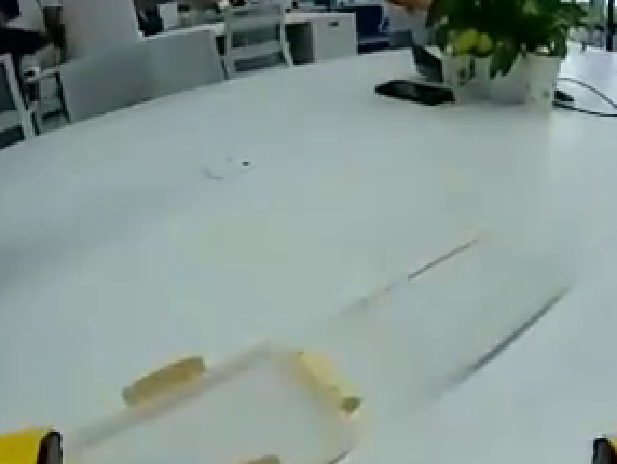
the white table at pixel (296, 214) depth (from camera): 50.2 cm.
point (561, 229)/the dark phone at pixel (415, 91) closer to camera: Point (561, 229).
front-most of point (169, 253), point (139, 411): Point (139, 411).
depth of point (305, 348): 32.9 cm.
